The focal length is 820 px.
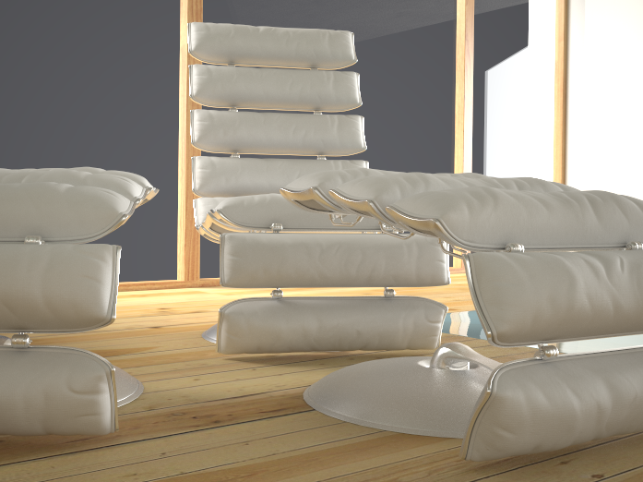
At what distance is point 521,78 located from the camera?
521 cm

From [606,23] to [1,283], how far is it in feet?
17.1

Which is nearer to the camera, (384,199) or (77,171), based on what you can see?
(384,199)

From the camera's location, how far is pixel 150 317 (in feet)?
8.72

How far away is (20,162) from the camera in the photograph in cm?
317

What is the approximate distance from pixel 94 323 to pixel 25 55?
2.32 metres

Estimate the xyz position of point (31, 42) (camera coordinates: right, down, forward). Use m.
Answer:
(-1.16, -0.79, 3.18)

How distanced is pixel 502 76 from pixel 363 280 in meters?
3.48

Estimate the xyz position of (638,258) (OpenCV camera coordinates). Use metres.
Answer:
(0.48, 0.03, 1.29)

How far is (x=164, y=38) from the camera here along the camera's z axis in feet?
11.7

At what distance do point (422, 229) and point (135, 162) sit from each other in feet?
8.17

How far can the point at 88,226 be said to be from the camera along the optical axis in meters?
1.28

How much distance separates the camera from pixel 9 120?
3.14m

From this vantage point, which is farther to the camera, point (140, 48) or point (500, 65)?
point (500, 65)

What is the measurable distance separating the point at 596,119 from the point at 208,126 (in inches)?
146

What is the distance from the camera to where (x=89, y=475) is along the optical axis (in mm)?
1076

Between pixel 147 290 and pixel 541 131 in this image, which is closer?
pixel 147 290

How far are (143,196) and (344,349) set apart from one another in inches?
27.7

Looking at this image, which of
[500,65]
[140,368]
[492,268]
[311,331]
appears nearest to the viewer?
[492,268]

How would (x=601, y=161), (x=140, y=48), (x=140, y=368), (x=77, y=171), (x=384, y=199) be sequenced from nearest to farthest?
(x=384, y=199) → (x=77, y=171) → (x=140, y=368) → (x=140, y=48) → (x=601, y=161)

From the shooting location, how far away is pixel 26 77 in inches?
125

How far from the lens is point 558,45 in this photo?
5451mm

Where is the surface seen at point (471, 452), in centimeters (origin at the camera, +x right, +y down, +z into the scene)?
(20, 29, 114)
